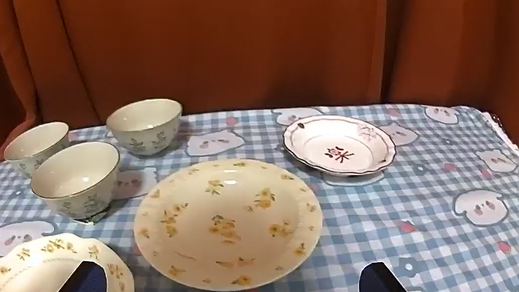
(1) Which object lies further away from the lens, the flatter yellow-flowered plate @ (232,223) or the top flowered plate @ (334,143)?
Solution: top flowered plate
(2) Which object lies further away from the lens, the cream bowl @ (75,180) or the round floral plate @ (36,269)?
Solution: cream bowl
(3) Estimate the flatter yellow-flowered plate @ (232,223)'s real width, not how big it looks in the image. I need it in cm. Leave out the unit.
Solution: 20.3
